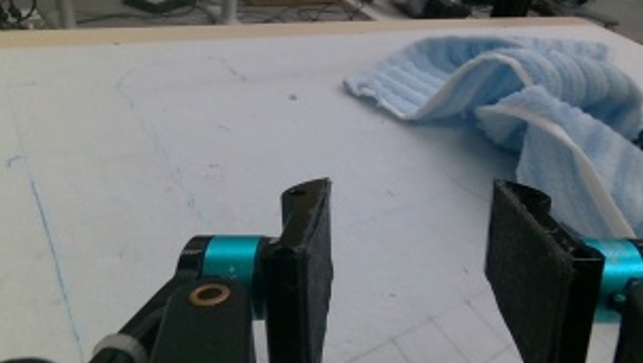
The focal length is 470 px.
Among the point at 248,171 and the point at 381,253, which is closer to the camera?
the point at 381,253

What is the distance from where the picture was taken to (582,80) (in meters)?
0.265

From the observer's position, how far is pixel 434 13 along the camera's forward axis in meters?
2.425

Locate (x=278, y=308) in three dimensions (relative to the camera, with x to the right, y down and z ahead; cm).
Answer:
(-0.7, 2.0, 7.4)

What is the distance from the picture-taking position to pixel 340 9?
2.470 m

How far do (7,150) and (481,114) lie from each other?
243 millimetres

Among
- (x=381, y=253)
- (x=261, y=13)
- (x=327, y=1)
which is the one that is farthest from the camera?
(x=327, y=1)

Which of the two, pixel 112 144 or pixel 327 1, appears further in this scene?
pixel 327 1

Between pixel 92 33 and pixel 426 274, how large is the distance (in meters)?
0.277

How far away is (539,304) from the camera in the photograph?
7.6cm

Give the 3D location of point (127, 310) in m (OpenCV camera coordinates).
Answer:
(-0.065, 0.044, 0.162)

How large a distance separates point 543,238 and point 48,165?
8.33 inches

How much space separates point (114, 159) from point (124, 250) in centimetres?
6.1

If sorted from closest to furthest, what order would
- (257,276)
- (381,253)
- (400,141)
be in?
(257,276)
(381,253)
(400,141)

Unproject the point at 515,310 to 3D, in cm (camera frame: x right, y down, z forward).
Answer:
(3.8, 2.5, 8.7)

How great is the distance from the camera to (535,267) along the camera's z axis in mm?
78

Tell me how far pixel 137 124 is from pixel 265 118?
0.223ft

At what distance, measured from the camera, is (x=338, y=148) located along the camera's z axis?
10.29 inches

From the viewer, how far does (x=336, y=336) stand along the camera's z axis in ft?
0.537

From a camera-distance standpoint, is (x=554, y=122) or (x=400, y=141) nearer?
(x=554, y=122)

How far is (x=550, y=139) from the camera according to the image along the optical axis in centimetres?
22.0

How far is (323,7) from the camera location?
8.072 ft

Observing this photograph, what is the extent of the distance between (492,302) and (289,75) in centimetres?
20.8
